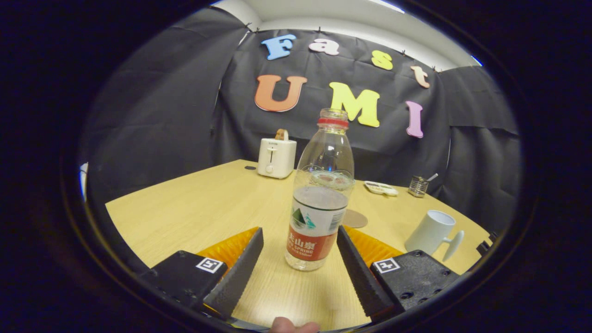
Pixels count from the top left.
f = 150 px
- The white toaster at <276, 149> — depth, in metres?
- 0.596 m.
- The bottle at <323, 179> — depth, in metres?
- 0.134 m.
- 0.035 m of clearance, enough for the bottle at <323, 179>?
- No.
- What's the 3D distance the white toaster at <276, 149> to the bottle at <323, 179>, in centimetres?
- That's roughly 48.7 cm.
